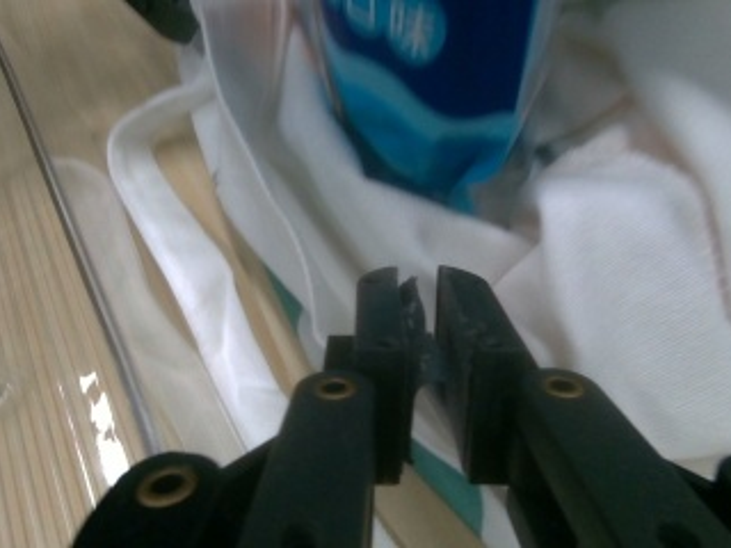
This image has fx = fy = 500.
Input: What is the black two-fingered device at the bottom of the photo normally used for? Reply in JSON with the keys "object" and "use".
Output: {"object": "gripper", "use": "grasping and holding objects"}
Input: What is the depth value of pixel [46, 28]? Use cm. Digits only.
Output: 34.1
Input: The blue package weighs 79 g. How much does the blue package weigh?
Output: 79 g
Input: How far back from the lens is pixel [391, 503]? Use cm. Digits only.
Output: 14.9
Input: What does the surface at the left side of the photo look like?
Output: It is a light tan, wood-like surface with fine stripes and a shiny patch of reflected light.
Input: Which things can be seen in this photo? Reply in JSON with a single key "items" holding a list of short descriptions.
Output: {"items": ["black gripper jaws", "blue package with pale lettering", "white fabric", "white strap", "light tan striped surface"]}
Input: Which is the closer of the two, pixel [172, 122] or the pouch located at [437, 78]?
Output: pouch located at [437, 78]
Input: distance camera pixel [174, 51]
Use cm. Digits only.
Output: 29.6
